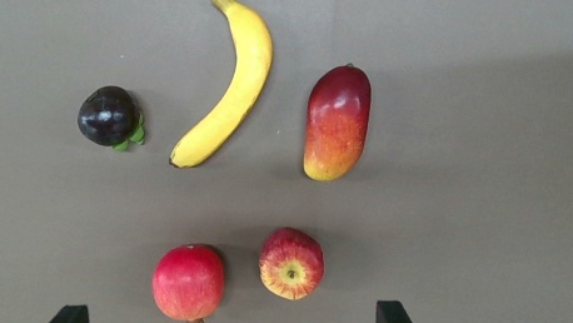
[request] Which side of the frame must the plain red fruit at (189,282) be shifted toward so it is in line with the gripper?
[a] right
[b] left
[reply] a
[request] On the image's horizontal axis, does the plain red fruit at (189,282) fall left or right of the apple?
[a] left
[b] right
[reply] a
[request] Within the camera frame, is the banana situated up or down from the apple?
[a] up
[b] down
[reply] a
